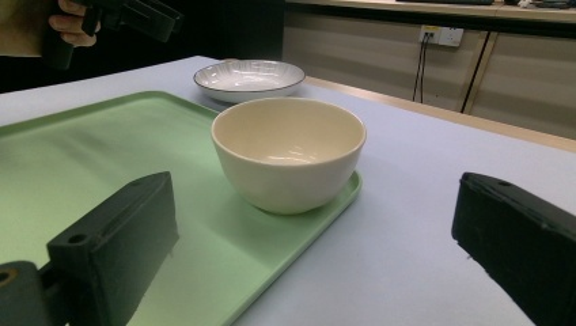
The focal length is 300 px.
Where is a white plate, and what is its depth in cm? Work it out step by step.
Position in the image: (238, 80)
Endpoints: (199, 85), (304, 74)
Size in pixels = √((304 − 199)² + (85 − 74)²) = 106 px
Physical size ≈ 17.3 cm
Depth = focal length × physical size / size in pixels = 300 × 17.3 / 106 = 49.0 cm
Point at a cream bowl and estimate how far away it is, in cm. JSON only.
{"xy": [288, 139], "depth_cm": 29.3}
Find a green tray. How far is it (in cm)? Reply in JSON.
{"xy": [75, 152], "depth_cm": 31.6}
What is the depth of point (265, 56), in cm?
122.2
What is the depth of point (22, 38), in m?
0.306
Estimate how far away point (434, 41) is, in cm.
131.1
